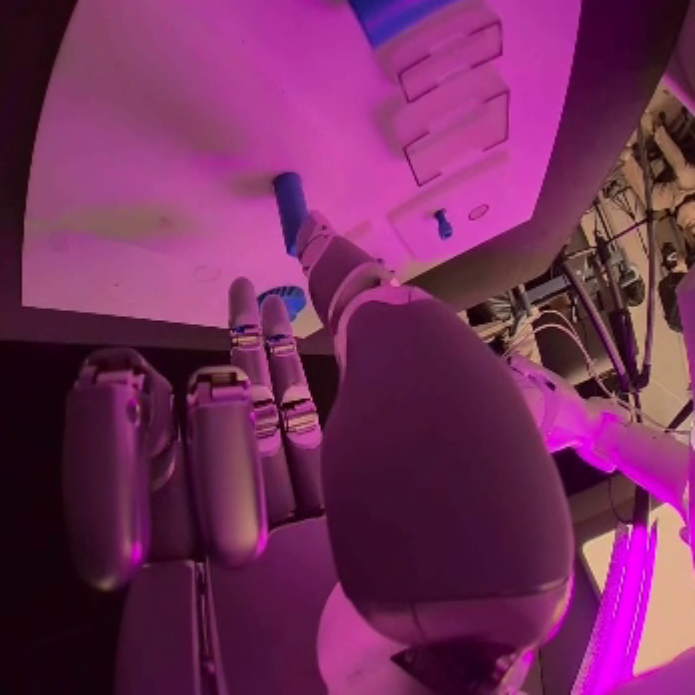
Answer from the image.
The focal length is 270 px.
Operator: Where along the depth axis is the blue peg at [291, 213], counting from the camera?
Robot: 13.2 centimeters.
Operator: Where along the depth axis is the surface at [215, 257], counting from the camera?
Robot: 19.3 centimeters.
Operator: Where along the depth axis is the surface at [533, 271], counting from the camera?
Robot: 55.9 centimeters.
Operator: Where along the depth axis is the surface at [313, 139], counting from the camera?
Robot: 13.3 centimeters.
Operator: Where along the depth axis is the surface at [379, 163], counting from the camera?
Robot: 16.4 centimeters.
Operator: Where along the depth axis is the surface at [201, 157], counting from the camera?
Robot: 11.5 centimeters.
